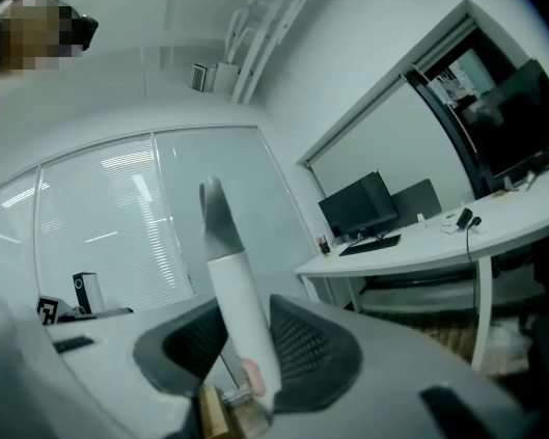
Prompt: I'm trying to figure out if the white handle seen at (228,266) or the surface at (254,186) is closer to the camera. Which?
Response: The white handle seen at (228,266).

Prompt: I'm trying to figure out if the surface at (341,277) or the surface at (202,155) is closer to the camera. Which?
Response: The surface at (202,155).

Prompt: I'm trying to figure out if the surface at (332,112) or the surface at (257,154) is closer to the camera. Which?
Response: The surface at (332,112).

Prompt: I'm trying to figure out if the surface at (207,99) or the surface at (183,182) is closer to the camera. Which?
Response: The surface at (183,182).

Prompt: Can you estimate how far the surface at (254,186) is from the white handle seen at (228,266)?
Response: 5 feet.

